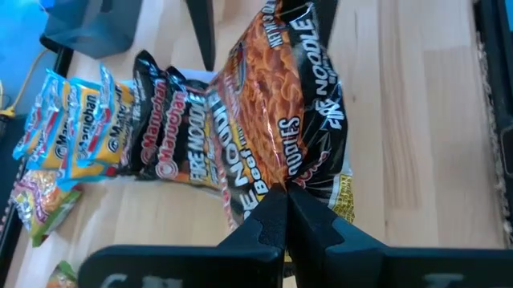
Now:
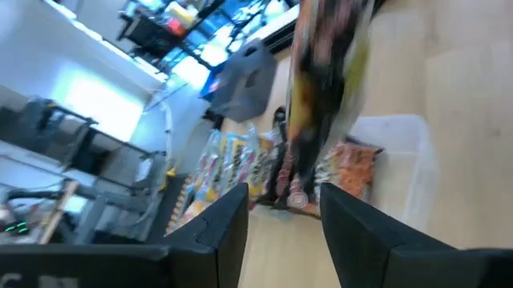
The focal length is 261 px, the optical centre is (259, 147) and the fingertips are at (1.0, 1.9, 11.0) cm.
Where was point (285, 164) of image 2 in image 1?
[150, 127]
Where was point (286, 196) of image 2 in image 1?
[153, 165]
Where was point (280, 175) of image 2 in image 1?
[144, 140]
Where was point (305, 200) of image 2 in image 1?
[175, 169]
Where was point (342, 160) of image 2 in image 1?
[219, 124]
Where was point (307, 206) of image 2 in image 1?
[178, 176]
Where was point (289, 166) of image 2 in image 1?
[155, 129]
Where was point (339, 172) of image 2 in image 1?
[215, 136]
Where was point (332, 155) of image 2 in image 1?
[205, 117]
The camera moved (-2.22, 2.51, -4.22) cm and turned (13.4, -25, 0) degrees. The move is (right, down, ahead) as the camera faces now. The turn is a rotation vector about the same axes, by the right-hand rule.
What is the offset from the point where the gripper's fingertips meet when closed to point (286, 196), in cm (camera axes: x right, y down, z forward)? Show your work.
In image 1: (153, 165)
Lens distortion: small
Without the rotation = (153, 165) rotated by (-13.4, 25, 0) degrees = (271, 226)
Shift in y = 226 - 196 = 30 px
Pixels from centre = 226 - 147 = 79 px
Depth = (focal length × move down - pixels from centre × move ahead) / shift = (261 × 2.51 - 79 × (-4.22)) / 30 = (655.11 - (-333.38)) / 30 = 988.49 / 30 = 32.9 cm
Right of the camera = (x - centre x) × depth / focal length = (286 - 259) × 32.9 / 261 = 3.4 cm
Down from the camera = (y - centre y) × depth / focal length = (196 - 147) × 32.9 / 261 = 6.2 cm
From the fingertips = (right, down, depth) - fingertips = (3.4, 6.2, 32.9) - (1.0, 1.9, 11.0) = (2.4, 4.3, 21.9) cm
If I closed now, would that point be between the fingertips? no
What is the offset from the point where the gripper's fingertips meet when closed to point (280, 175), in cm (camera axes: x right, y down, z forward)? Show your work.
In image 1: (144, 140)
Lens distortion: small
Without the rotation = (144, 140) rotated by (-13.4, 25, 0) degrees = (264, 201)
Shift in y = 201 - 175 = 26 px
Pixels from centre = 201 - 147 = 54 px
Depth = (focal length × move down - pixels from centre × move ahead) / shift = (261 × 2.51 - 54 × (-4.22)) / 26 = (655.11 - (-227.88)) / 26 = 882.99 / 26 = 34.0 cm
Right of the camera = (x - centre x) × depth / focal length = (280 - 259) × 34.0 / 261 = 2.7 cm
Down from the camera = (y - centre y) × depth / focal length = (175 - 147) × 34.0 / 261 = 3.6 cm
From the fingertips = (right, down, depth) - fingertips = (2.7, 3.6, 34.0) - (1.0, 1.9, 11.0) = (1.7, 1.7, 23.0) cm
If I closed now, would that point be between the fingertips? no
